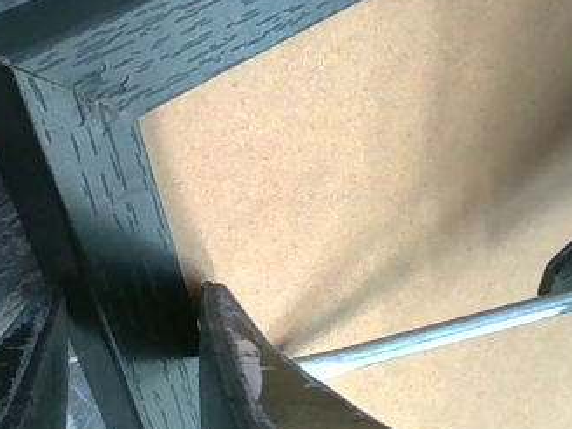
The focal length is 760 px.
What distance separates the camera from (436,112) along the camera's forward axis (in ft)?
0.592

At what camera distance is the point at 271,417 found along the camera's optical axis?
0.274 ft

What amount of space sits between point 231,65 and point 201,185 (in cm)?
2.3

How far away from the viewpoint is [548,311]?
19.5cm

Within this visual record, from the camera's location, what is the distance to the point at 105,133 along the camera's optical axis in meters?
0.120

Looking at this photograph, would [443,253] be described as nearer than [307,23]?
No

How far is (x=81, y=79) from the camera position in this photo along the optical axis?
0.114m

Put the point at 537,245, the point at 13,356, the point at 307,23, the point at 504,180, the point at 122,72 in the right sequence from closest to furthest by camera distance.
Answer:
1. the point at 13,356
2. the point at 122,72
3. the point at 307,23
4. the point at 504,180
5. the point at 537,245

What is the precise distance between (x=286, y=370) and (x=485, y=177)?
117 mm

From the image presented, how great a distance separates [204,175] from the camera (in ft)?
0.462

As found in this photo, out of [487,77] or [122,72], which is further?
[487,77]

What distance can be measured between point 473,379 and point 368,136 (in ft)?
0.328

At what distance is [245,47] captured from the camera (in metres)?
0.132

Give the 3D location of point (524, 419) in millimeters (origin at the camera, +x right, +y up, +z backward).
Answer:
(76, -67, -267)

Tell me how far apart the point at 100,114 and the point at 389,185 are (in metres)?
0.080

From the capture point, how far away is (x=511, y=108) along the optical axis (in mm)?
200

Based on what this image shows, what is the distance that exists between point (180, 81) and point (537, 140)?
12.0 cm

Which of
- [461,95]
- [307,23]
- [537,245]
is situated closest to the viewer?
[307,23]

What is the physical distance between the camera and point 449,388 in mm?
227

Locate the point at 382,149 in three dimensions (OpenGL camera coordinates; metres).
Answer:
(0.020, 0.014, -0.172)

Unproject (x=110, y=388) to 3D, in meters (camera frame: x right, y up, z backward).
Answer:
(-0.035, -0.035, -0.147)

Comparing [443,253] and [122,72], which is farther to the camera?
[443,253]

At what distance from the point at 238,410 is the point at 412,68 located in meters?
0.104
